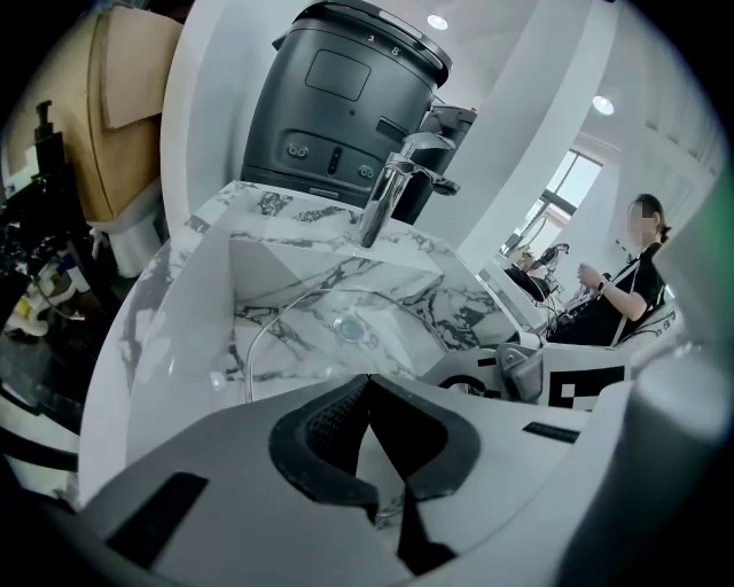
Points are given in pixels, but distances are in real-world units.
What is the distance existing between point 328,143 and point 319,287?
18.24 inches

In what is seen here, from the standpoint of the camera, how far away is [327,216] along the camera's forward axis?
275 mm

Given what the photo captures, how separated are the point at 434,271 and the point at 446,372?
0.776 ft

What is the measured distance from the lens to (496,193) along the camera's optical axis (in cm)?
35.9

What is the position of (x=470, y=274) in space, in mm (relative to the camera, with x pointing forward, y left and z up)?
(312, -210, 33)

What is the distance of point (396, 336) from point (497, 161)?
1.806 ft

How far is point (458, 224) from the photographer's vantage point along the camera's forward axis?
47.0 centimetres

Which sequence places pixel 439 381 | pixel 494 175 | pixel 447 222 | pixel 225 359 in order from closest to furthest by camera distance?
pixel 439 381 < pixel 225 359 < pixel 494 175 < pixel 447 222

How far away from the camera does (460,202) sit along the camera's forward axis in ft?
1.514

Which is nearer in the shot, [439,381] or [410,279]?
[439,381]

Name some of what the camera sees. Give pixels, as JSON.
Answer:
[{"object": "dark grey appliance", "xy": [344, 92]}]

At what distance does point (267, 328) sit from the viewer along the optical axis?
254mm

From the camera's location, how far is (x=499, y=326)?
0.833 feet

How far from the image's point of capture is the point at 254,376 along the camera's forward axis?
196 millimetres

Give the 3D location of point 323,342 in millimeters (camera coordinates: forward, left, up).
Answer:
(279, 69, -85)

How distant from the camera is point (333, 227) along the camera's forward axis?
288 mm

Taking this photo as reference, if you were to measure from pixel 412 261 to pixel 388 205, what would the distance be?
0.126m
